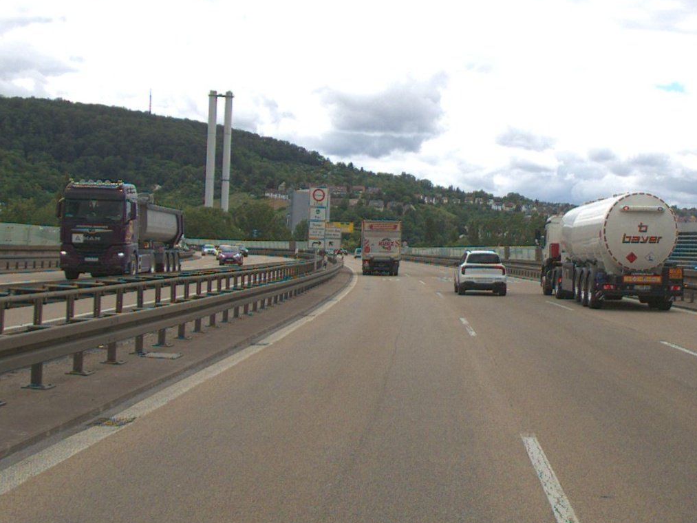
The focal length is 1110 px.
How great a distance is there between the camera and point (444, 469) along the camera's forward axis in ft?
26.2

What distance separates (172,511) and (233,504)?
0.37 m

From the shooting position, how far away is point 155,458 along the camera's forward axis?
840 centimetres

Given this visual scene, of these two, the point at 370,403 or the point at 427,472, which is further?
the point at 370,403

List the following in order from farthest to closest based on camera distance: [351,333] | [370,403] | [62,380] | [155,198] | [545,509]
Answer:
[155,198], [351,333], [62,380], [370,403], [545,509]

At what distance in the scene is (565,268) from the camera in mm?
40004

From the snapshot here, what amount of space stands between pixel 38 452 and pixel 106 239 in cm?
3533

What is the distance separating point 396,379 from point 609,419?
3844mm

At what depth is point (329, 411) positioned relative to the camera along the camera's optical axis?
1091 cm

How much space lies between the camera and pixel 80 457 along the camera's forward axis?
8.46 m

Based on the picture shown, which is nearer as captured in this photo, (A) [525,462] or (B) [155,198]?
(A) [525,462]

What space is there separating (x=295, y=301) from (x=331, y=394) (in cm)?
2073

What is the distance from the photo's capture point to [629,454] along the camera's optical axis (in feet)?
28.3

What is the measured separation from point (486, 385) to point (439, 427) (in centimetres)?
333

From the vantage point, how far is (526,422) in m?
10.3

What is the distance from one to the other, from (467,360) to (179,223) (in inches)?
1490

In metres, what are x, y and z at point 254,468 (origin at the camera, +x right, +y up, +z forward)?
(-0.67, -1.42, 8.09)

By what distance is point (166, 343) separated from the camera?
17089 mm

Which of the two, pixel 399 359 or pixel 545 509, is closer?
pixel 545 509

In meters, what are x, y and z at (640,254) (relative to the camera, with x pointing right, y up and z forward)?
(8.40, 0.17, 31.42)

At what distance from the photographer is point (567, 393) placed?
12540mm

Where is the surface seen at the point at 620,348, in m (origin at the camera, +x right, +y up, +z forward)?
(4.70, -1.43, 18.86)

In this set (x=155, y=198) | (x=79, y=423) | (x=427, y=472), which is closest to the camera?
(x=427, y=472)
